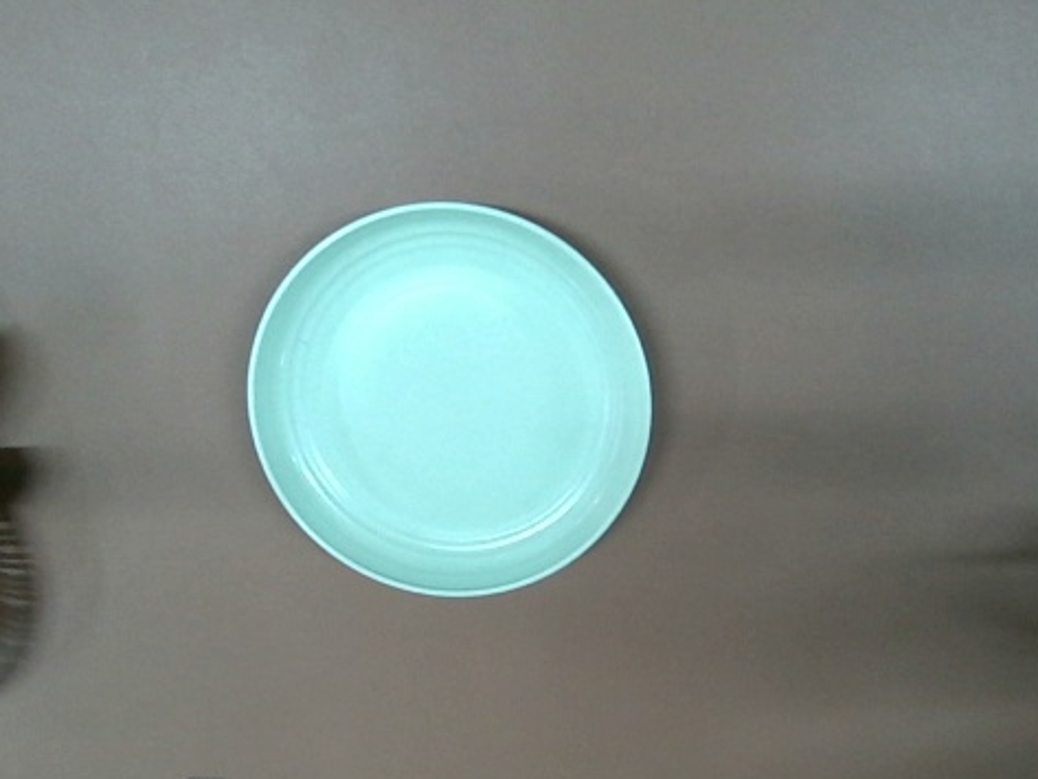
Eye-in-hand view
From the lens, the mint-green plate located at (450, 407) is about 440 millimeters away.
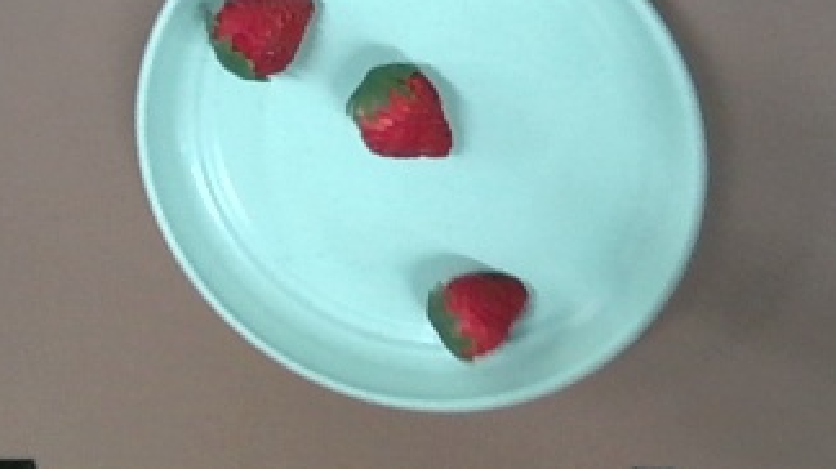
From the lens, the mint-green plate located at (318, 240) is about 391 millimeters away.
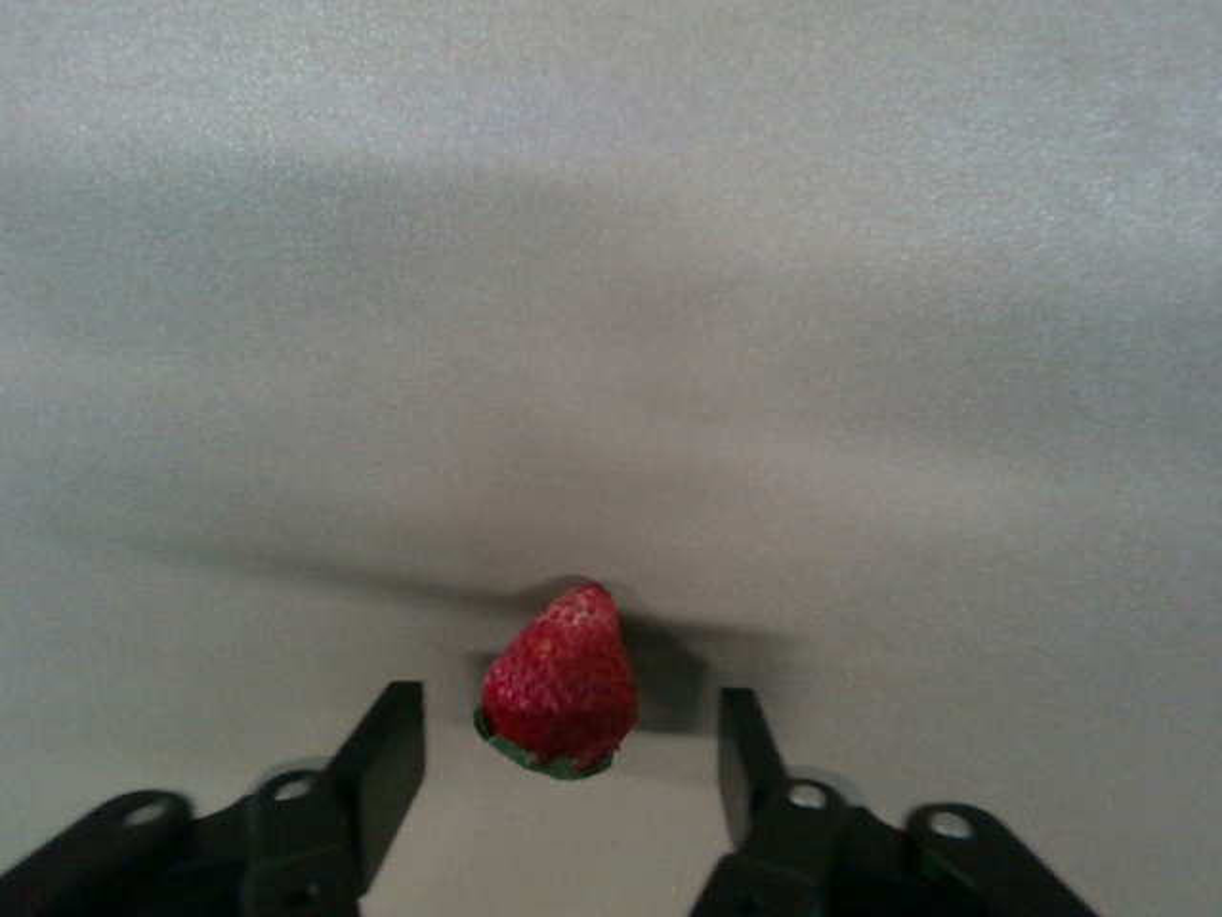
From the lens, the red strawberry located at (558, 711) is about 139 millimeters away.
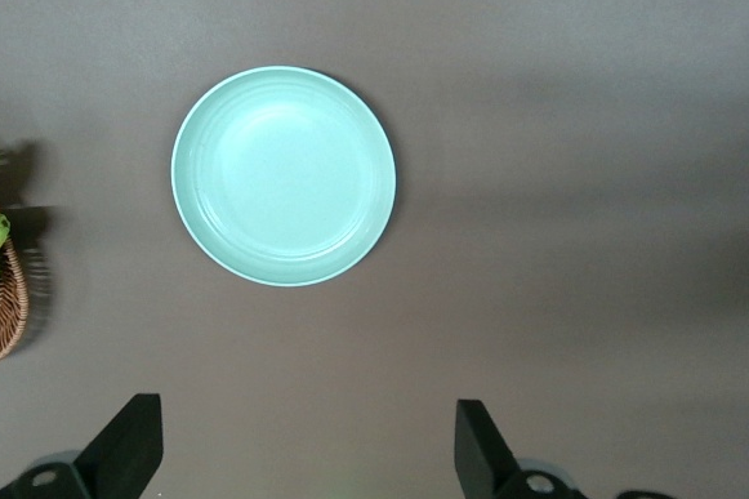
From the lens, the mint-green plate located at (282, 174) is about 462 millimeters away.
